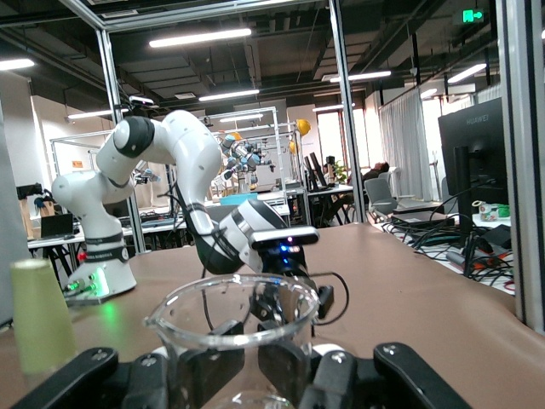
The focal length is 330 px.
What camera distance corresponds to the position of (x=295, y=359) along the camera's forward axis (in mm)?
104

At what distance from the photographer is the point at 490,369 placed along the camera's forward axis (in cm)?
46.6

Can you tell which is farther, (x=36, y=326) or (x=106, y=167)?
(x=106, y=167)

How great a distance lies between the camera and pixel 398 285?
32.21 inches

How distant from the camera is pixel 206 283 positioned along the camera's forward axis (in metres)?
0.146

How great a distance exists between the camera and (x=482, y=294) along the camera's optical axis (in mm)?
698

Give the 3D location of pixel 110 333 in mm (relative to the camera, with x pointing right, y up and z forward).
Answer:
(-382, -297, 761)

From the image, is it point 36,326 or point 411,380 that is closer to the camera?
point 411,380

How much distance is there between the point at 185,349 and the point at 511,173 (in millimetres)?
609

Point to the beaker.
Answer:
[234,328]

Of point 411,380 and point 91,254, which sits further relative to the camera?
point 91,254

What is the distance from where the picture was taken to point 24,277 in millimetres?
456

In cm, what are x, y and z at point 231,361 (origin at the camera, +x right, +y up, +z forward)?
(-1.3, -4.8, 10.0)

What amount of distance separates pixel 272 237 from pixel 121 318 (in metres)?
0.575

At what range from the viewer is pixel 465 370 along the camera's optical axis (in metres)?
0.471

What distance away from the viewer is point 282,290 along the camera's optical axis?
0.469 feet

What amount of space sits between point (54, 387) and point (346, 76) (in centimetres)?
170.8

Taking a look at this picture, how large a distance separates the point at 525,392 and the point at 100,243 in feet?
3.419
